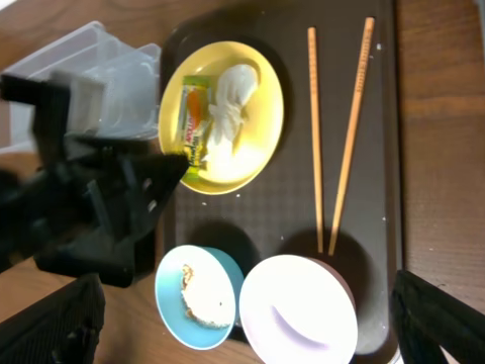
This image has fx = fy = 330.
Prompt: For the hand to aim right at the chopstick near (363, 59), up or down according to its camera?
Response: up

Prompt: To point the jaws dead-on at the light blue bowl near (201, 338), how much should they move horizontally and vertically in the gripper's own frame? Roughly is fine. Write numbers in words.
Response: five centimetres left, twenty-seven centimetres down

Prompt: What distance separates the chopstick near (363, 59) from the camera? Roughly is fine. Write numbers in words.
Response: thirty-two centimetres

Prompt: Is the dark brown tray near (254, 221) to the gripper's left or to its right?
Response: right

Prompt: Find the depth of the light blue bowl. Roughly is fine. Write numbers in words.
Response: forty centimetres

